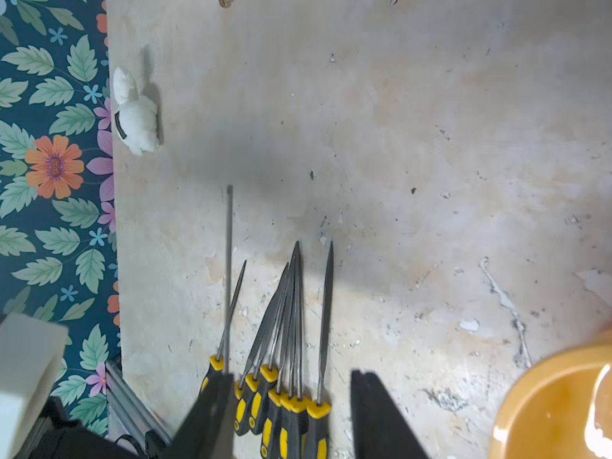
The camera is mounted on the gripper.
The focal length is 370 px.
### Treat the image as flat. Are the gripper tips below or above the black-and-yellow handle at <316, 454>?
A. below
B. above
B. above

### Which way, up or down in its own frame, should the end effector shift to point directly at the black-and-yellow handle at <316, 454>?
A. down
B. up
A. down

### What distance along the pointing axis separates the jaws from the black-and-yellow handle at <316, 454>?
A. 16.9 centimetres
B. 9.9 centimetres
B. 9.9 centimetres

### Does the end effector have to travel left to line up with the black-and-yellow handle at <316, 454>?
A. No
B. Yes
A. No

